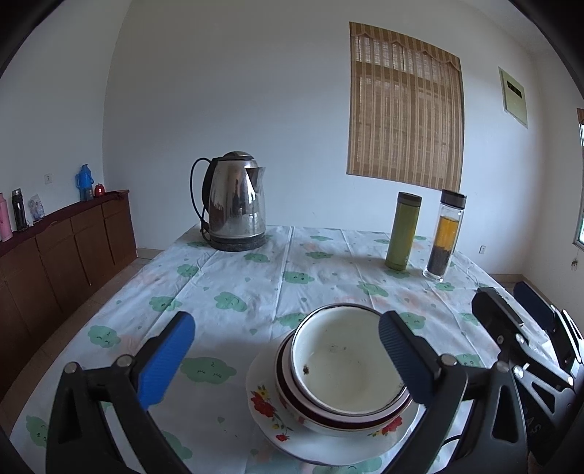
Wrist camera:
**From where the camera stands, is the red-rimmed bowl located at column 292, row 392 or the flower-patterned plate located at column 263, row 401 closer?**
the red-rimmed bowl

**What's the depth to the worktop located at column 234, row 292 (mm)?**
395 millimeters

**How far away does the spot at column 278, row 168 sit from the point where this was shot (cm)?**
170.6 centimeters

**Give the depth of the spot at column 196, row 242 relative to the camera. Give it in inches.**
23.6 inches

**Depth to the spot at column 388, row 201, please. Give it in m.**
1.742 meters

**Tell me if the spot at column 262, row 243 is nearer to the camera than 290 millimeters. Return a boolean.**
false

